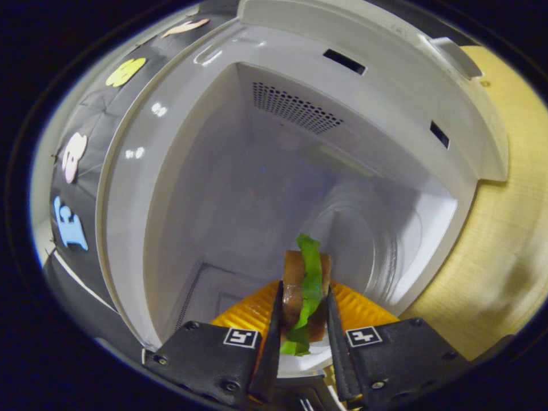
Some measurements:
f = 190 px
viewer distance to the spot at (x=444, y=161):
3.3 inches
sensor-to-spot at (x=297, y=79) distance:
2.7 inches
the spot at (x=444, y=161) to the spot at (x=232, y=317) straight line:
7.1 inches
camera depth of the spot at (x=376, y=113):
2.9 inches
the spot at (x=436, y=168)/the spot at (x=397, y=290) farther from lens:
The spot at (x=397, y=290)
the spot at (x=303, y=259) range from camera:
4.7 inches
